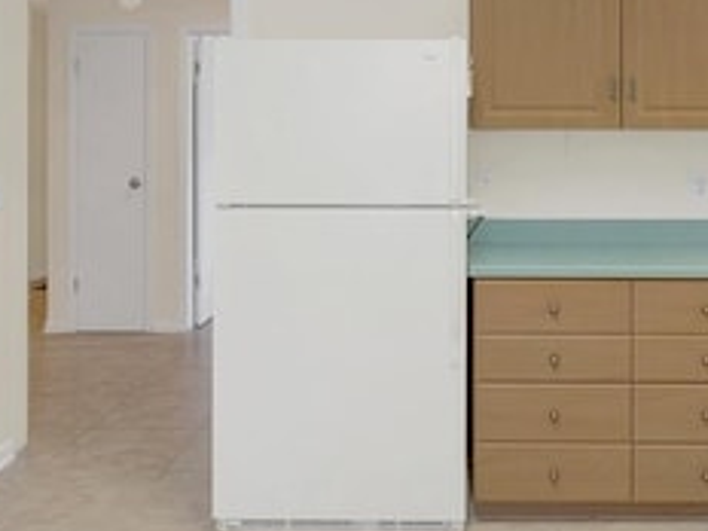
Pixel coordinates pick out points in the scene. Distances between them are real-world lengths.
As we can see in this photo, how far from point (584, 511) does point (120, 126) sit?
4.25m

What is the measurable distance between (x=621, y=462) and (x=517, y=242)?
3.27 feet

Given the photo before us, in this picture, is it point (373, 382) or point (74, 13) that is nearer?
point (373, 382)

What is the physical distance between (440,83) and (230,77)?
694 mm

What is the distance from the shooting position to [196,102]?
252 inches

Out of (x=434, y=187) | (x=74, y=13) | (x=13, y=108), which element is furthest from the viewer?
(x=74, y=13)

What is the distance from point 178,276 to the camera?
256 inches

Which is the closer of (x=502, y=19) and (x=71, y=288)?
(x=502, y=19)

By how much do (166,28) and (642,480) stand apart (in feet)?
14.7

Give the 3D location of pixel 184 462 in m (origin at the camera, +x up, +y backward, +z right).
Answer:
(-0.78, -4.10, -0.67)

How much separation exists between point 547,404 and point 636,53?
1.34 m

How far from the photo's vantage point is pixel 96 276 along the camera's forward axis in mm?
6548

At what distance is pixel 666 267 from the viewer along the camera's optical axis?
319cm

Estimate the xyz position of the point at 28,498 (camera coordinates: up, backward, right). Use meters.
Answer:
(-0.82, -3.72, -1.16)

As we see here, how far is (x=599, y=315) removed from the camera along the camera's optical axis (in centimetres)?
321

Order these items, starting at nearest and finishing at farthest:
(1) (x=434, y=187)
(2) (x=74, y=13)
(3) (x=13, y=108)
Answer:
(1) (x=434, y=187), (3) (x=13, y=108), (2) (x=74, y=13)

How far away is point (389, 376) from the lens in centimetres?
319

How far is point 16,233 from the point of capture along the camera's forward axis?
4112mm

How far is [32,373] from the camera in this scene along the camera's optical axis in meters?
5.58

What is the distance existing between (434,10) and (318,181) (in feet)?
3.74

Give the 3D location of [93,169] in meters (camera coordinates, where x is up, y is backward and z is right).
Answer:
(0.67, -6.46, -1.72)

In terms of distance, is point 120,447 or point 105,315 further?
point 105,315

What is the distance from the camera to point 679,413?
3.22m
